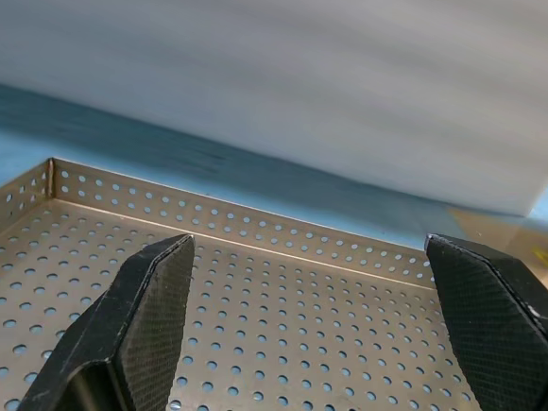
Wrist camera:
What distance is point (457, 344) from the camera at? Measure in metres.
Around 0.086 m
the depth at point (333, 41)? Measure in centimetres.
Around 50.6 cm
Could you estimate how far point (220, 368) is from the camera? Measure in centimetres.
Around 22.3 cm
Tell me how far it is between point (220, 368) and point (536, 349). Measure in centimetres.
Around 19.3 cm
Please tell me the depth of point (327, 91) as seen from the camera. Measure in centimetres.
Around 54.0 cm
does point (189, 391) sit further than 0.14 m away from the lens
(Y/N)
Y
